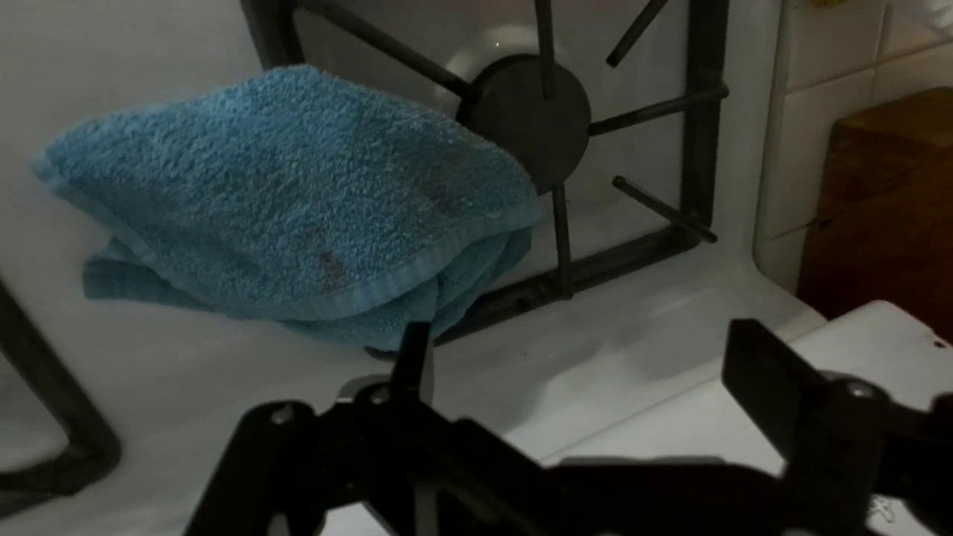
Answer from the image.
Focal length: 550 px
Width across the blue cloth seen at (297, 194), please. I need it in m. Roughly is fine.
0.13
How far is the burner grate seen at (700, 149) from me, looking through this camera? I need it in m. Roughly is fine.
0.38
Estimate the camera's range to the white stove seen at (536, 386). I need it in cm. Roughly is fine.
40
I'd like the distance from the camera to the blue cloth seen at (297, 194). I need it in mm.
240
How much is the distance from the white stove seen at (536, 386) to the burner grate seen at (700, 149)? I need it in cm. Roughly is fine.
20
